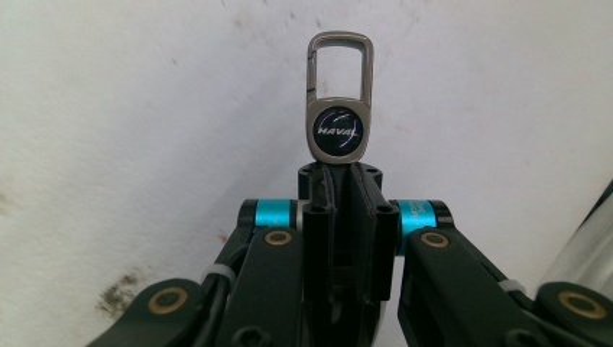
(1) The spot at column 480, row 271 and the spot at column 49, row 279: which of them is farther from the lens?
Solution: spot at column 49, row 279
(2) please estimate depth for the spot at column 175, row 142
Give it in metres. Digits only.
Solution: 0.154
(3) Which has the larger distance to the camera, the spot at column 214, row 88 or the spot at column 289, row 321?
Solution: spot at column 214, row 88
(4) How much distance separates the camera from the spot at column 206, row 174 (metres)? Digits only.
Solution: 0.155
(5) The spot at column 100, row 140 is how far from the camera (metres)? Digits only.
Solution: 0.151
